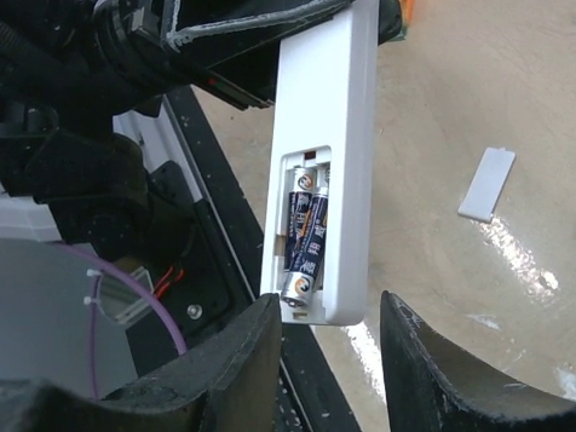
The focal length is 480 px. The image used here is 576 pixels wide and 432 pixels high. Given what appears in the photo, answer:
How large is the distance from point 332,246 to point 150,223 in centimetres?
28.3

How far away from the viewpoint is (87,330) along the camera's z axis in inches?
19.65

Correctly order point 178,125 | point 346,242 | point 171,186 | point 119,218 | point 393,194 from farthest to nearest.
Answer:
point 178,125 > point 171,186 > point 393,194 > point 119,218 > point 346,242

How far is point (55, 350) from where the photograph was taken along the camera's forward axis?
0.51 meters

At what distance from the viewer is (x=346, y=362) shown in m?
0.36

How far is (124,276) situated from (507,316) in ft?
0.96

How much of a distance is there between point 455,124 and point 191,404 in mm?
388

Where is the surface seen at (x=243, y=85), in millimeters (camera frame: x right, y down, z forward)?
(-20, -61, 231)

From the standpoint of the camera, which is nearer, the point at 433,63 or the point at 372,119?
the point at 372,119

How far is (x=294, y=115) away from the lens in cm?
18.1

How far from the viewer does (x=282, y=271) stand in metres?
0.17

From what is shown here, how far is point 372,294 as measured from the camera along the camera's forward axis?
14.74 inches

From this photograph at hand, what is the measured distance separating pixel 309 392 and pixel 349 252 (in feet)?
0.80

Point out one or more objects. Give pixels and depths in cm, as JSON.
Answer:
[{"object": "remote", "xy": [335, 93], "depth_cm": 17.0}]

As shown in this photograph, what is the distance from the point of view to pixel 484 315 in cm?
32.6

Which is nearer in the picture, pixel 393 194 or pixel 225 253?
pixel 393 194

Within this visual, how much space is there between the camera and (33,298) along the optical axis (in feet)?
1.84

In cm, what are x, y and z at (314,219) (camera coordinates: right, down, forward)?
(0.9, 0.1, 16.6)
